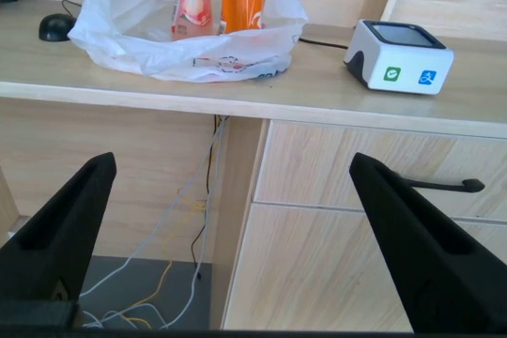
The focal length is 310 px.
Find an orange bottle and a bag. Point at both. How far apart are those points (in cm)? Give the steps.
Orange bottle: at (237, 14), depth ≈ 41.8 cm
Bag: at (147, 57), depth ≈ 30.7 cm
Difference in the image plane ≈ 14.0 cm
Depth difference = 41.8 − 30.7 = 11.1 cm
Straight-line distance = √(difference in the image plane² + depth difference²) = √(14.0² + 11.1²) = 17.9 cm
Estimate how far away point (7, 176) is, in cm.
107.5
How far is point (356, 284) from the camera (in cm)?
58.1
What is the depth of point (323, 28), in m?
0.751
